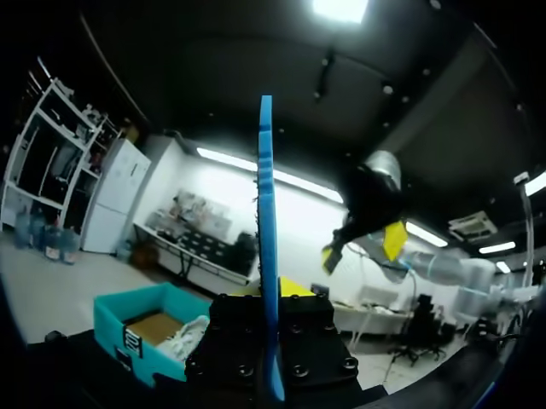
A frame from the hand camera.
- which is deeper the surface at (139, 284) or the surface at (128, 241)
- the surface at (128, 241)
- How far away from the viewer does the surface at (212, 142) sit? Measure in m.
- About 3.16m from the camera.
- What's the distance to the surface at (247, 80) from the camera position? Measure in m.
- It's 2.07m away.
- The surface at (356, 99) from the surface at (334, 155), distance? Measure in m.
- Looks like 1.43m.
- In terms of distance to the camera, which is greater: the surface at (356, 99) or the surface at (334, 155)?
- My answer is the surface at (334, 155).
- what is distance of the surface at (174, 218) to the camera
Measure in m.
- That's 3.09m.
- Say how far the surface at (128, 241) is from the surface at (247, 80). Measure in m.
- Estimated: 3.31m.
